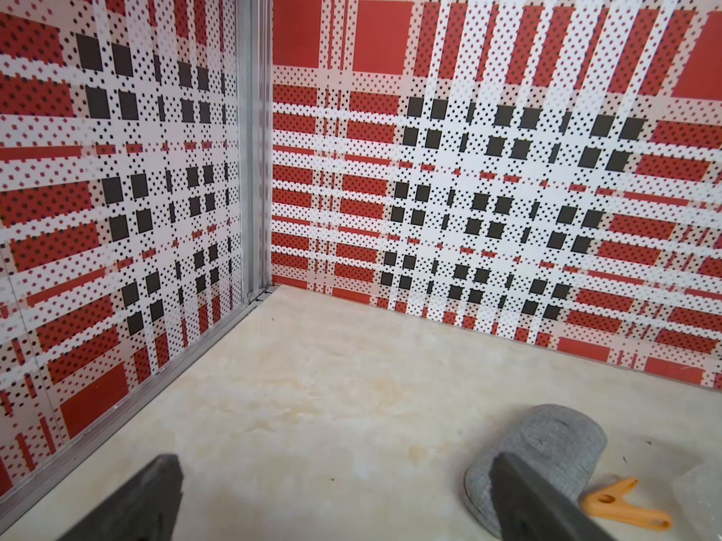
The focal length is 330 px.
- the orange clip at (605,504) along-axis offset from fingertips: 3.5 in
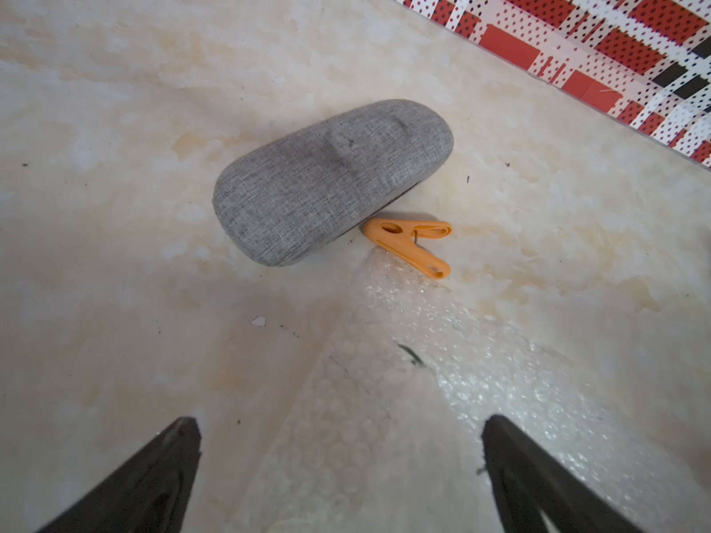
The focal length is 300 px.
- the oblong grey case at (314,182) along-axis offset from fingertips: 3.6 in
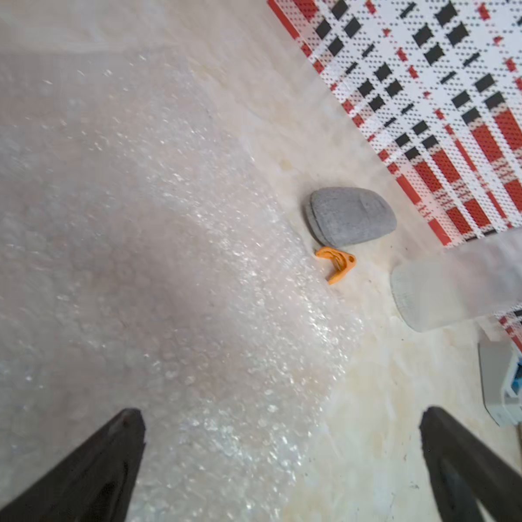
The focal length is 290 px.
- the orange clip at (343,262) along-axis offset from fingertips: 8.3 in
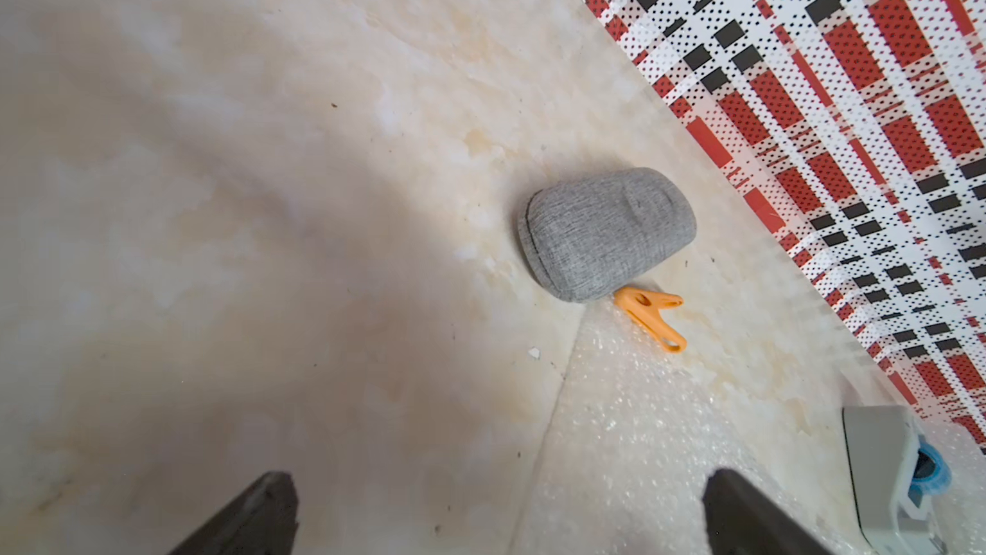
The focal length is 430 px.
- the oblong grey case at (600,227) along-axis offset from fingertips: 5.5 in
